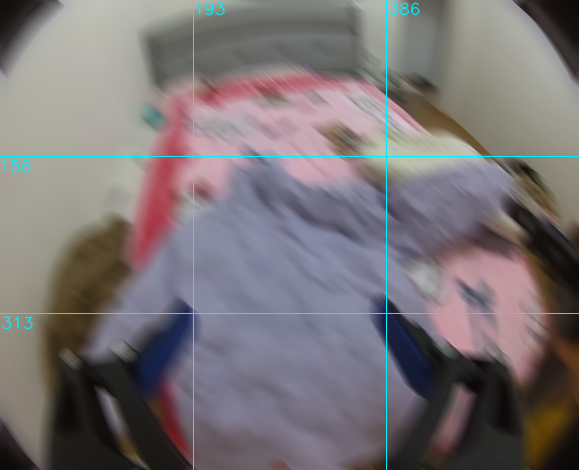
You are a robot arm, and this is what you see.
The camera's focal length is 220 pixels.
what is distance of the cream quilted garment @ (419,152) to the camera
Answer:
48 centimeters.
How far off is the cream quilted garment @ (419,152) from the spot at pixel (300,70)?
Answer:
115 centimeters.
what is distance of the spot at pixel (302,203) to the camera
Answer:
48 centimeters.
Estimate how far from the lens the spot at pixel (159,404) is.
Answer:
29 centimeters.
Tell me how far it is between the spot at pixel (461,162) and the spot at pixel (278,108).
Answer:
82 centimeters.
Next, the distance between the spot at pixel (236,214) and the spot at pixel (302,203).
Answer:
15 centimeters.
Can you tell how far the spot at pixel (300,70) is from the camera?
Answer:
114 centimeters.
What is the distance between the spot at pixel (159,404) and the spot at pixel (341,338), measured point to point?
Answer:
37 centimeters.
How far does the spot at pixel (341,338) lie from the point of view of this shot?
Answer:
34 centimeters.
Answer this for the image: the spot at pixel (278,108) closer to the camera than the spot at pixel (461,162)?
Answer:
No.
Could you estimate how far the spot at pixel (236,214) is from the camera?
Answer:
48 centimeters.
